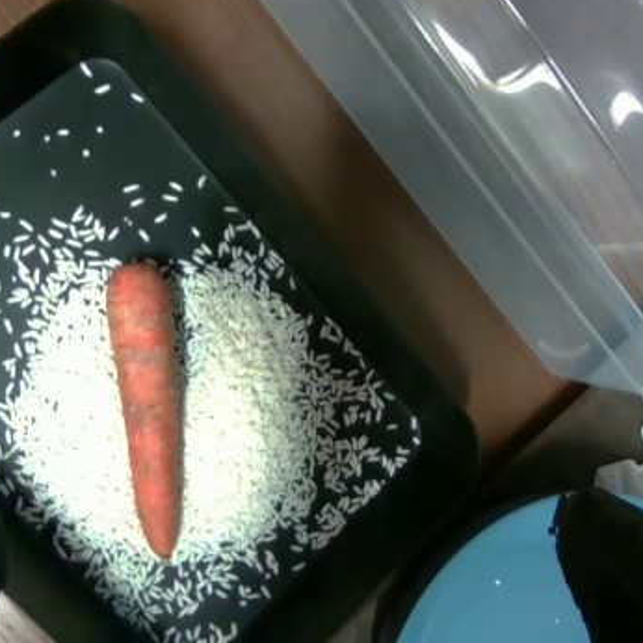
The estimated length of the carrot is 128 millimetres.
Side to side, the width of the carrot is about 24 millimetres.
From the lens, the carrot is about 253 millimetres away.
